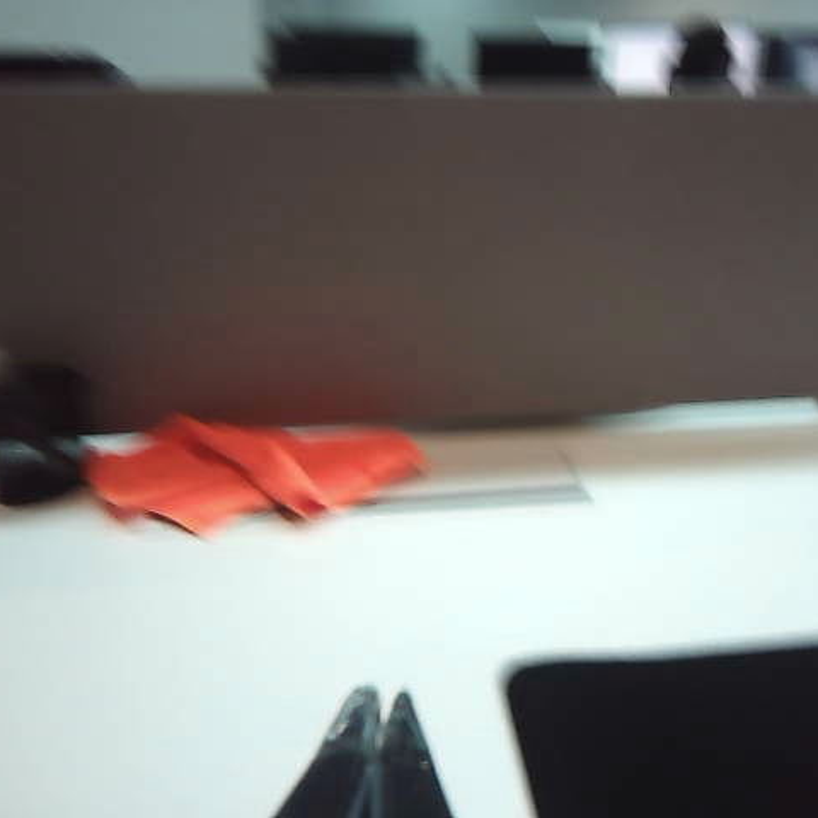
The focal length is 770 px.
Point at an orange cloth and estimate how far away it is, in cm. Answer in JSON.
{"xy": [200, 476], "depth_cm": 70.0}
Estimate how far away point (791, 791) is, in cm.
40.7
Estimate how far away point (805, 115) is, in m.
0.70
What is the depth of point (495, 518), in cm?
65.7
